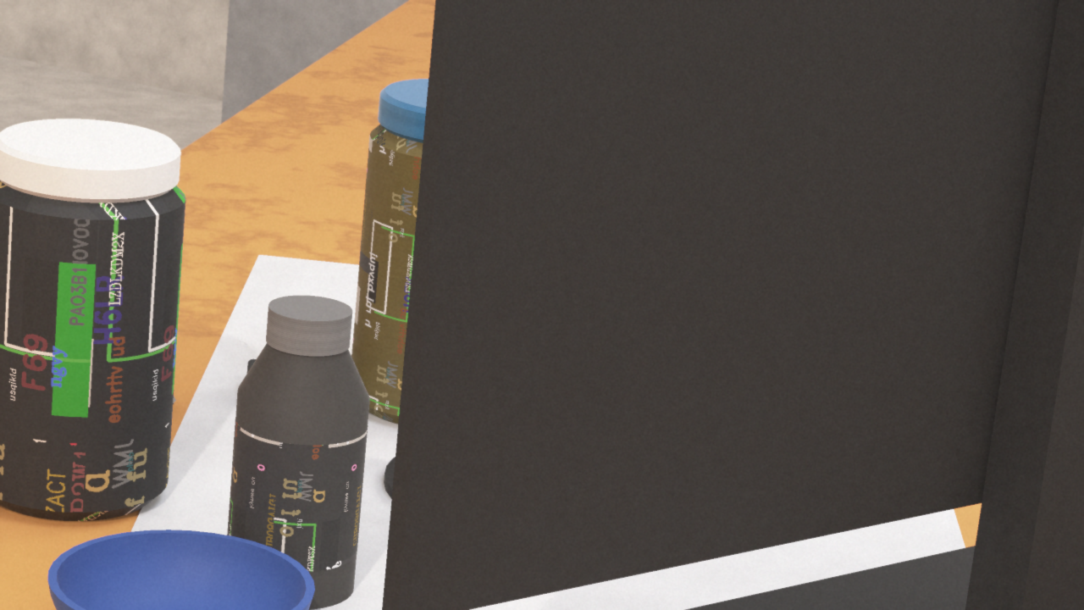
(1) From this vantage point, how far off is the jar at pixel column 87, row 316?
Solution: The jar at pixel column 87, row 316 sits about 40.9 inches away.
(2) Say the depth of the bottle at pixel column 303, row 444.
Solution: 39.0 inches or so.
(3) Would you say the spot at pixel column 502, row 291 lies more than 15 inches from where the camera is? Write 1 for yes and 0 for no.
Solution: 1
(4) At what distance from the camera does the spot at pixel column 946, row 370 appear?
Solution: About 36.8 inches.
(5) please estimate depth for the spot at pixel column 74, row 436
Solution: Close to 41.4 inches.
